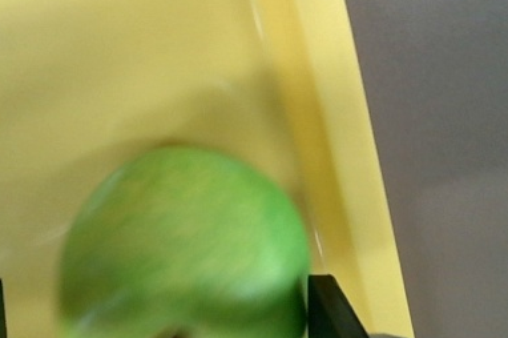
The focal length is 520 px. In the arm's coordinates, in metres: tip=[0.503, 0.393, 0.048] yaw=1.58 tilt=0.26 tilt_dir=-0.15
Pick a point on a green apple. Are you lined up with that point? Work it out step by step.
Green apple: at (185, 256)
Going straight down, the gripper lands at: (156, 286)
Gap right in the picture ≈ 0.010 m
Gap up in the picture ≈ 0.023 m
Picture right, in the arm's axes = (cos(yaw), sin(yaw)) = (cos(1.58), sin(1.58)) = (-0.009, 1.000)
Picture up, in the arm's axes = (-sin(yaw), cos(yaw)) = (-1.000, -0.009)
Move = gap right * picture right + gap up * picture up = 0.010 * (-0.009, 1.000) + 0.023 * (-1.000, -0.009) = (-0.023, 0.010) m
Goal = tip + move = (0.503, 0.393) + (-0.023, 0.010) = (0.480, 0.403) m
Length of the move = sqrt((-0.023)^2 + 0.010^2) = 0.025 m
Lined up (within 0.02 m)? 0.025 >= 0.02, so no
